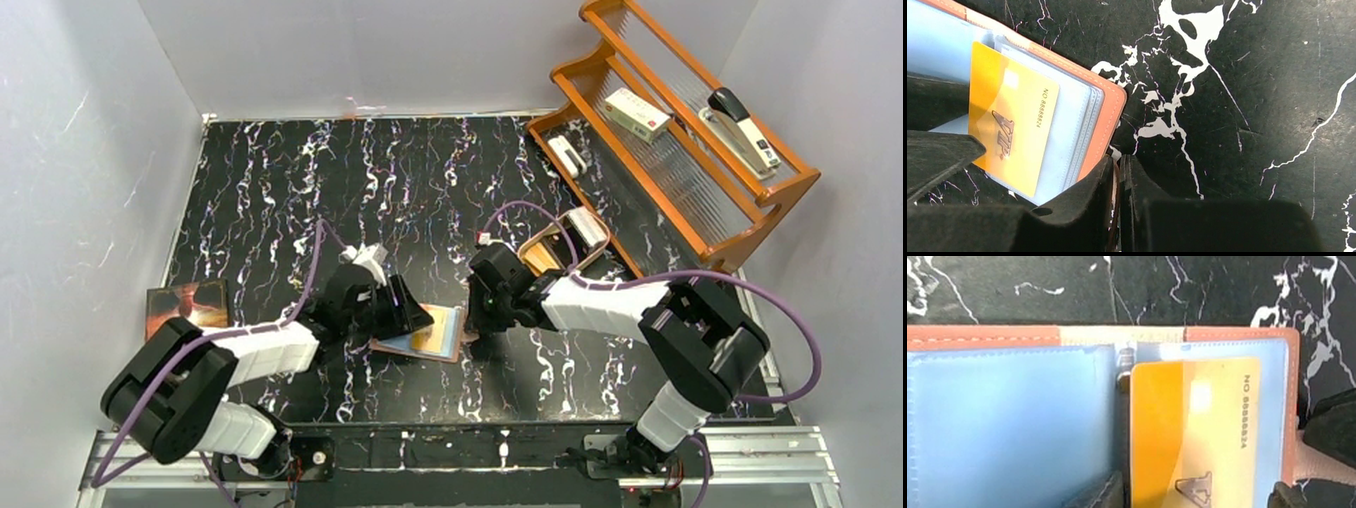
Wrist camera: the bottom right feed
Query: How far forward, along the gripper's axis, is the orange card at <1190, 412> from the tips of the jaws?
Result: Around 21mm forward.
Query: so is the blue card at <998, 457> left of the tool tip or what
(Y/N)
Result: Y
